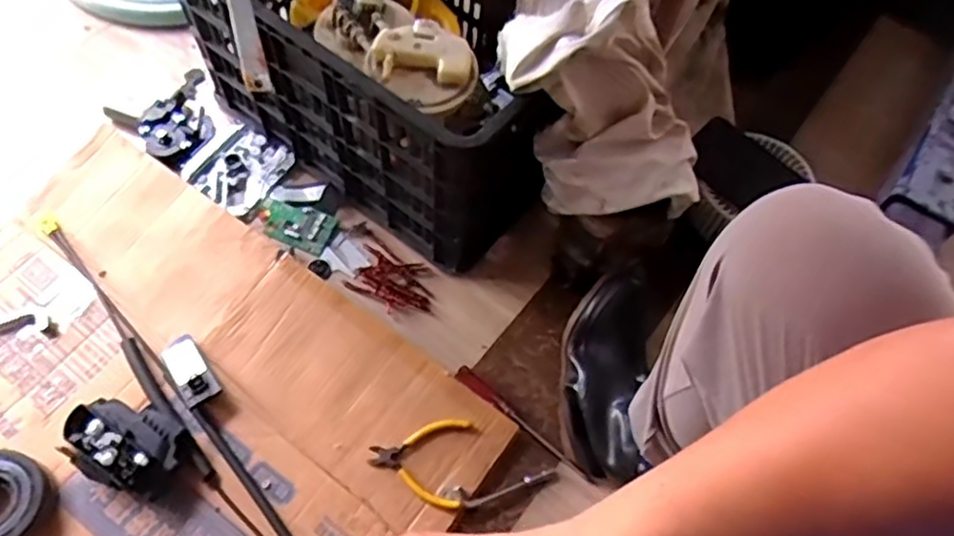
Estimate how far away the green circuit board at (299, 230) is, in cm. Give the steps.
Edges: (260, 206), (334, 236)
Physical size parallel to the image plane: about 10.8 cm
Size in pixels = sqrt((334 - 260)^2 + (236 - 206)^2) = 80 px
Focal length: about 670 px
Distance from the camera = focal length * physical size / size in pixels = 670 * 10.8 / 80 = 90.5 cm
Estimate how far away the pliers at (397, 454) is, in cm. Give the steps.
Edges: (369, 463), (474, 426)
Physical size parallel to the image plane: about 12.7 cm
Size in pixels = sqrt((474 - 369)^2 + (463 - 426)^2) = 111 px
Distance from the camera = focal length * physical size / size in pixels = 670 * 12.7 / 111 = 76.7 cm
